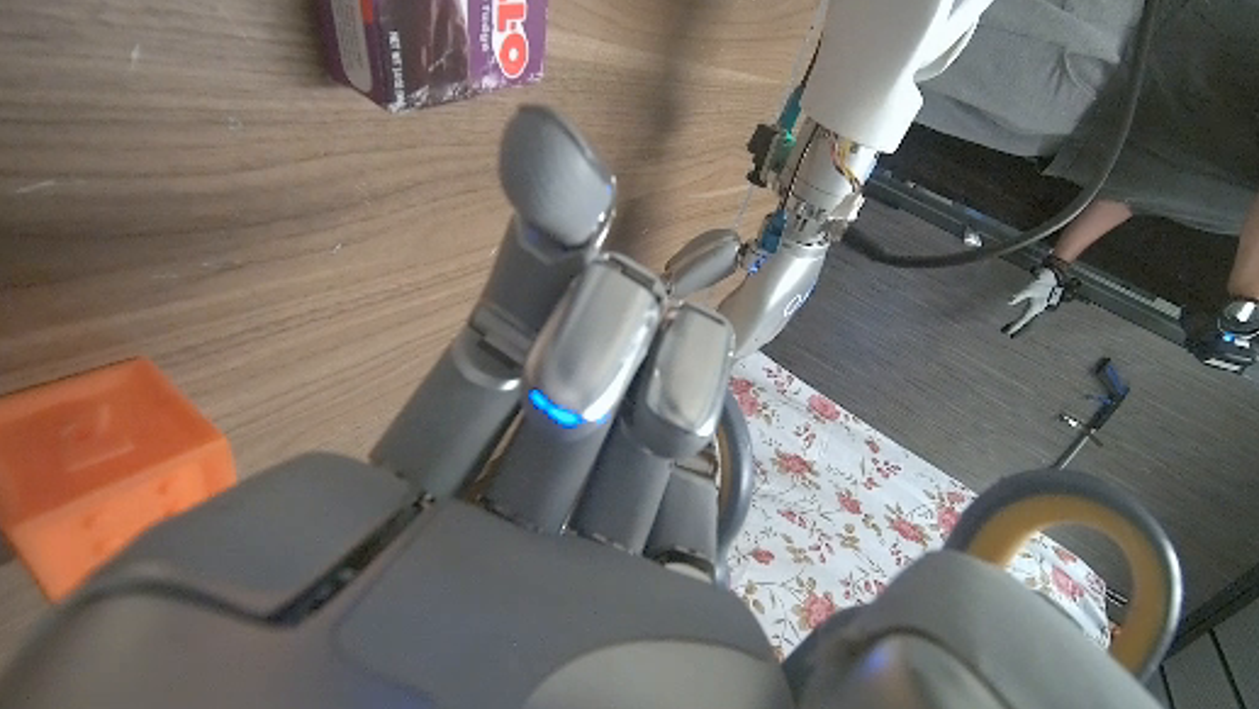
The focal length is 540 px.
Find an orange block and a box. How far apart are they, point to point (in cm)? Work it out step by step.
Orange block: pixel (91, 454), depth ≈ 17.3 cm
Box: pixel (432, 13), depth ≈ 19.5 cm
Gap across the image ≈ 17.6 cm
Depth gap = 19.5 - 17.3 = 2.2 cm
Straight-line distance = sqrt(gap across the image^2 + depth gap^2) = sqrt(17.6^2 + 2.2^2) = 17.7 cm
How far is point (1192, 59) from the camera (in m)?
1.063
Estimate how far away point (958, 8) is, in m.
0.296
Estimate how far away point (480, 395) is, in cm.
9.5
